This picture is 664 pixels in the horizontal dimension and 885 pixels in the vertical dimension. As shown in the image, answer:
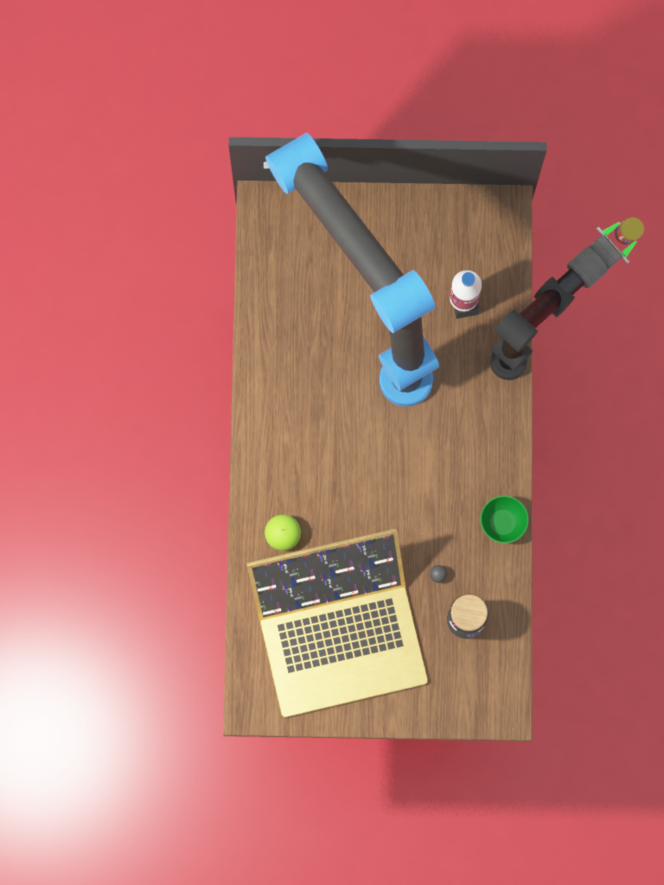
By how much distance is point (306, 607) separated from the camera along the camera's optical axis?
5255 mm

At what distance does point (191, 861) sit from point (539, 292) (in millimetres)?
1800

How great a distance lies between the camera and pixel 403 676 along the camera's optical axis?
523.5 cm

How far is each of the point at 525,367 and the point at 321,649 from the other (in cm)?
78.7

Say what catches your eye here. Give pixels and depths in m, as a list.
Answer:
- bowl [504,519]: 5.313 m
- ball [437,573]: 5.252 m

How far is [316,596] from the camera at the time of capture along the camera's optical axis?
523.4 cm

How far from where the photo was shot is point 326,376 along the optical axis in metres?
5.38

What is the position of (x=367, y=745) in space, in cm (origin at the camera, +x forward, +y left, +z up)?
(610.7, -9.3, -78.2)

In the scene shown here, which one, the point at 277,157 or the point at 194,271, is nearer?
the point at 277,157

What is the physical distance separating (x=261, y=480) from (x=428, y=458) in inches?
14.97

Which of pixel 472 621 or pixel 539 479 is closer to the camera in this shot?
pixel 472 621

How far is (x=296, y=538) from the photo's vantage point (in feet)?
17.23

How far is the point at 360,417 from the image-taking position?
17.593ft

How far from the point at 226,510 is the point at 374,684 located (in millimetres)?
1122

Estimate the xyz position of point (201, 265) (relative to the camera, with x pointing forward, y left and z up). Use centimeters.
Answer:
(635.7, 35.0, 47.5)

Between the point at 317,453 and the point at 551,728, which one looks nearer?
the point at 317,453

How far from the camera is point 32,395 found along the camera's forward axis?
247.49 inches

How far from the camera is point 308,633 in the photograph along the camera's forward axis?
525.3cm
